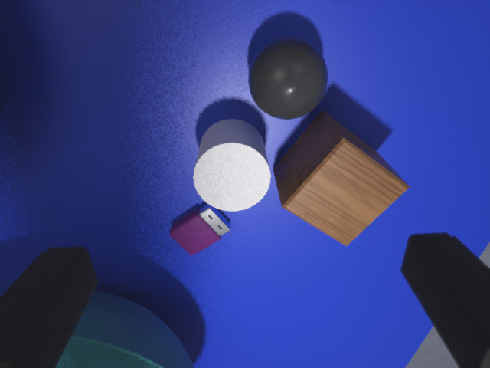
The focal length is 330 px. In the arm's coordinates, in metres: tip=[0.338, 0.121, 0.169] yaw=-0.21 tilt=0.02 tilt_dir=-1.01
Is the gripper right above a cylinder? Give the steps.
Cylinder: pixel (232, 165)
Going straight down, the gripper lands at: (239, 99)
Gap right in the image ≈ -0.006 m
Gap up in the image ≈ -0.026 m
Image right, in the arm's axes = (cos(yaw), sin(yaw)) = (cos(-0.21), sin(-0.21)) = (0.978, -0.208)
Image up, in the arm's axes = (-sin(yaw), cos(yaw)) = (0.208, 0.978)
Move = gap right · image right + gap up · image up = -0.006 · (0.978, -0.208) + (-0.026) · (0.208, 0.978) = (-0.011, -0.024) m
New position = tip + move = (0.338, 0.121) + (-0.011, -0.024) = (0.327, 0.097) m
Length of the move = √((-0.011)² + (-0.024)²) = 0.026 m
Lined up (within 0.02 m)? 0.026 ≥ 0.02, so no
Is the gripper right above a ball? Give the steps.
Ball: pixel (288, 77)
Going straight down, the gripper lands at: (239, 99)
Gap right in the image ≈ 0.024 m
Gap up in the image ≈ 0.021 m
Image right, in the arm's axes = (cos(yaw), sin(yaw)) = (cos(-0.21), sin(-0.21)) = (0.978, -0.208)
Image up, in the arm's axes = (-sin(yaw), cos(yaw)) = (0.208, 0.978)
Move = gap right · image right + gap up · image up = 0.024 · (0.978, -0.208) + 0.021 · (0.208, 0.978) = (0.028, 0.016) m
New position = tip + move = (0.338, 0.121) + (0.028, 0.016) = (0.366, 0.137) m
Length of the move = √(0.028² + 0.016²) = 0.032 m
Lined up (within 0.02 m)? 0.032 ≥ 0.02, so no
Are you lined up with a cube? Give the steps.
Cube: pixel (335, 180)
Going straight down, the gripper lands at: (239, 99)
Gap right in the image ≈ 0.050 m
Gap up in the image ≈ -0.032 m
Image right, in the arm's axes = (cos(yaw), sin(yaw)) = (cos(-0.21), sin(-0.21)) = (0.978, -0.208)
Image up, in the arm's axes = (-sin(yaw), cos(yaw)) = (0.208, 0.978)
Move = gap right · image right + gap up · image up = 0.050 · (0.978, -0.208) + (-0.032) · (0.208, 0.978) = (0.042, -0.042) m
New position = tip + move = (0.338, 0.121) + (0.042, -0.042) = (0.380, 0.079) m
Length of the move = √(0.042² + (-0.042)²) = 0.059 m
Lined up (within 0.02 m)? 0.059 ≥ 0.02, so no
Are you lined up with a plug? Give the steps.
Plug: pixel (200, 228)
Going straight down, the gripper lands at: (239, 99)
Gap right in the image ≈ -0.032 m
Gap up in the image ≈ -0.089 m
Image right, in the arm's axes = (cos(yaw), sin(yaw)) = (cos(-0.21), sin(-0.21)) = (0.978, -0.208)
Image up, in the arm's axes = (-sin(yaw), cos(yaw)) = (0.208, 0.978)
Move = gap right · image right + gap up · image up = -0.032 · (0.978, -0.208) + (-0.089) · (0.208, 0.978) = (-0.050, -0.080) m
New position = tip + move = (0.338, 0.121) + (-0.050, -0.080) = (0.288, 0.041) m
Length of the move = √((-0.050)² + (-0.080)²) = 0.094 m
Lined up (within 0.02 m)? 0.094 ≥ 0.02, so no
